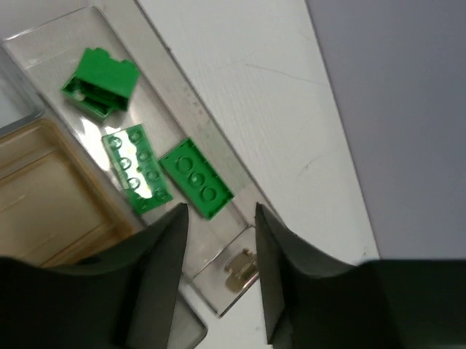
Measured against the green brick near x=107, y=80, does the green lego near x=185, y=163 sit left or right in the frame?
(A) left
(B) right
B
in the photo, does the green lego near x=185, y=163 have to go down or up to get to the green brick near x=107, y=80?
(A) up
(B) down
A
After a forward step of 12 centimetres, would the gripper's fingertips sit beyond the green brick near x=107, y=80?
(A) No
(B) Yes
B
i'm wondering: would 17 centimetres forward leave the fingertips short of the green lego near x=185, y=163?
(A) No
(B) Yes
A
